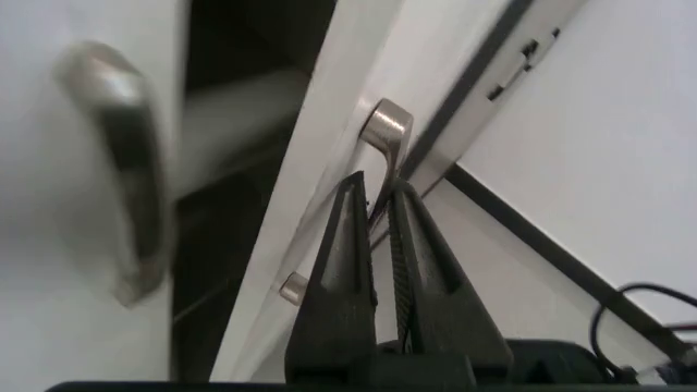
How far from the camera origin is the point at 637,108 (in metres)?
0.76
